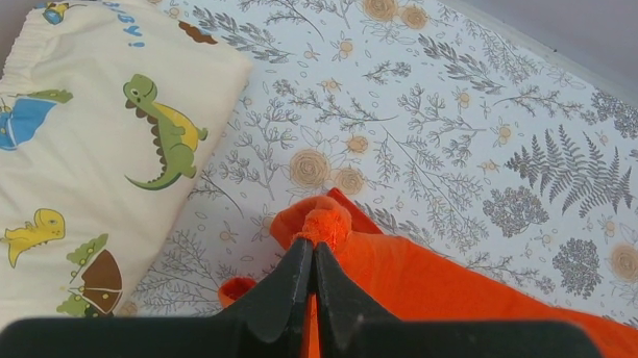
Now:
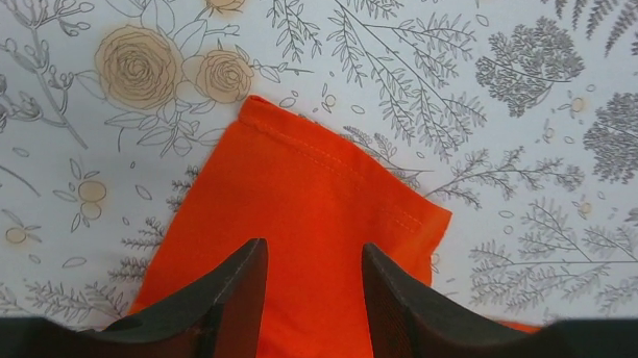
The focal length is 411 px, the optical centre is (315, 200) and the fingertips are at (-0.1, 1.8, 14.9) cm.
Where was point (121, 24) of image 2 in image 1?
[307, 148]
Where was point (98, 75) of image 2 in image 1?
[290, 168]
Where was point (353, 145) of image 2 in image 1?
[410, 231]
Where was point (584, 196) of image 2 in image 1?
[556, 300]
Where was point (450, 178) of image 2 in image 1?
[465, 265]
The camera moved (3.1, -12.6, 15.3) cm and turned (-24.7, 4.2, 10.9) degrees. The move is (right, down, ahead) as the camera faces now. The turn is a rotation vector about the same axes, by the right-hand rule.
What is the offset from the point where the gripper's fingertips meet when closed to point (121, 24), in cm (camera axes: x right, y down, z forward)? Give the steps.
In image 1: (307, 148)
Lens distortion: small
Without the rotation = (307, 148) rotated by (24.7, -4.2, -10.9) degrees = (242, -49)
Shift in x = 242 − 121 = 121 px
Pixels from centre = 242 − 315 = -73 px
Depth = (focal length × move right − pixels from centre × move ahead) ÷ shift = (411 × 3.1 − (-73) × 15.3) ÷ 121 = (1274.1 − (-1116.9)) ÷ 121 = 2391 ÷ 121 = 19.8 cm
Right of the camera ≈ -9.5 cm
Down from the camera ≈ -8.6 cm
Offset = (right, down, depth) − fingertips = (-9.5, -8.6, 19.8) − (-0.1, 1.8, 14.9) = (-9.4, -10.4, 4.9) cm
Between the fingers? no
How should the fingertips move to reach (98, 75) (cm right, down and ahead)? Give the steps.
In image 1: (290, 168)
Lens distortion: small
Without the rotation = (290, 168) rotated by (24.7, -4.2, -10.9) degrees = (228, -19)
Shift in x = 228 − 98 = 130 px
Pixels from centre = 228 − 315 = -87 px
Depth = (focal length × move right − pixels from centre × move ahead) ÷ shift = (411 × 3.1 − (-87) × 15.3) ÷ 130 = (1274.1 − (-1331.1)) ÷ 130 = 2605.2 ÷ 130 = 20.0 cm
Right of the camera ≈ -10.7 cm
Down from the camera ≈ -6.2 cm
Offset = (right, down, depth) − fingertips = (-10.7, -6.2, 20.0) − (-0.1, 1.8, 14.9) = (-10.6, -8.0, 5.1) cm
Between the fingers? no
